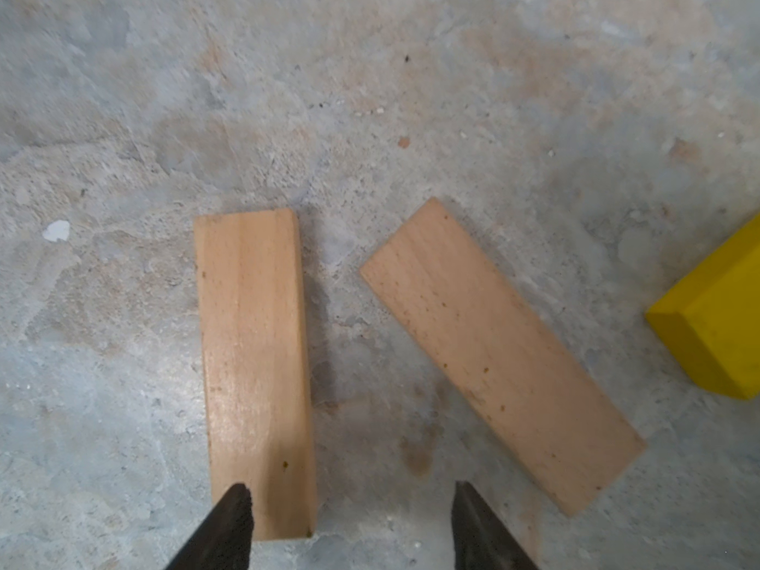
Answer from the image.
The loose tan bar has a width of 3.1 cm.
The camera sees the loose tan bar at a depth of 10.8 cm.
